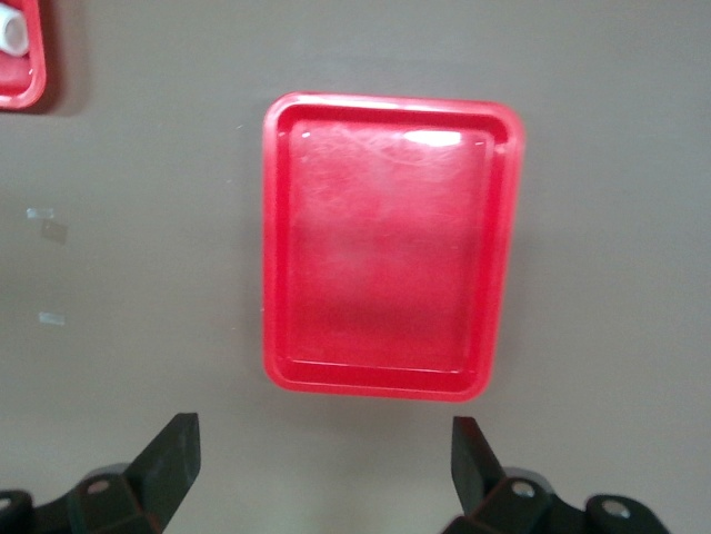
Going 60 cm along the direction the fingers point: short of the red tray located at x=391, y=191 still?
[1] Yes [2] No
[2]

how to center the jaws on the red tray located at x=391, y=191? left or right, up or down, how much
[1] 5.1 cm to the left, 10.8 cm down [2] 5.1 cm to the right, 10.8 cm up [3] 5.1 cm to the right, 10.8 cm down [4] 5.1 cm to the left, 10.8 cm up
[2]

